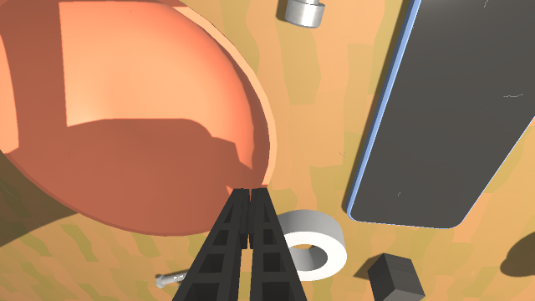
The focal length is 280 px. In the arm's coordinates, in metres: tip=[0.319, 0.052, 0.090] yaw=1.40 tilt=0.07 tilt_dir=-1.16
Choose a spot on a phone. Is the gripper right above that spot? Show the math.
Phone: pixel (446, 111)
Going straight down, the gripper lands at: (256, 157)
Gap right in the image ≈ 0.094 m
Gap up in the image ≈ 0.017 m
Image right, in the arm's axes = (cos(yaw), sin(yaw)) = (cos(1.40), sin(1.40)) = (0.170, 0.985)
Image up, in the arm's axes = (-sin(yaw), cos(yaw)) = (-0.985, 0.170)
Move = gap right * image right + gap up * image up = 0.094 * (0.170, 0.985) + 0.017 * (-0.985, 0.170) = (-0.001, 0.095) m
New position = tip + move = (0.319, 0.052) + (-0.001, 0.095) = (0.318, 0.147) m
Length of the move = sqrt((-0.001)^2 + 0.095^2) = 0.095 m
Lined up (within 0.02 m)? 0.095 >= 0.02, so no
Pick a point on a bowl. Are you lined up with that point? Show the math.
Bowl: pixel (131, 111)
Going straight down, the gripper lands at: (256, 157)
Gap right in the image ≈ -0.071 m
Gap up in the image ≈ 0.015 m
Image right, in the arm's axes = (cos(yaw), sin(yaw)) = (cos(1.40), sin(1.40)) = (0.170, 0.985)
Image up, in the arm's axes = (-sin(yaw), cos(yaw)) = (-0.985, 0.170)
Move = gap right * image right + gap up * image up = -0.071 * (0.170, 0.985) + 0.015 * (-0.985, 0.170) = (-0.027, -0.067) m
New position = tip + move = (0.319, 0.052) + (-0.027, -0.067) = (0.292, -0.015) m
Length of the move = sqrt((-0.027)^2 + (-0.067)^2) = 0.072 m
Lined up (within 0.02 m)? 0.072 >= 0.02, so no
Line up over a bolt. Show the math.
Bolt: pixel (168, 279)
Going straight down, the gripper lands at: (256, 157)
Gap right in the image ≈ -0.089 m
Gap up in the image ≈ -0.150 m
Image right, in the arm's axes = (cos(yaw), sin(yaw)) = (cos(1.40), sin(1.40)) = (0.170, 0.985)
Image up, in the arm's axes = (-sin(yaw), cos(yaw)) = (-0.985, 0.170)
Move = gap right * image right + gap up * image up = -0.089 * (0.170, 0.985) + (-0.150) * (-0.985, 0.170) = (0.133, -0.113) m
New position = tip + move = (0.319, 0.052) + (0.133, -0.113) = (0.452, -0.061) m
Length of the move = sqrt(0.133^2 + (-0.113)^2) = 0.175 m
Lined up before moving (within 0.02 m)? 0.175 >= 0.02, so no
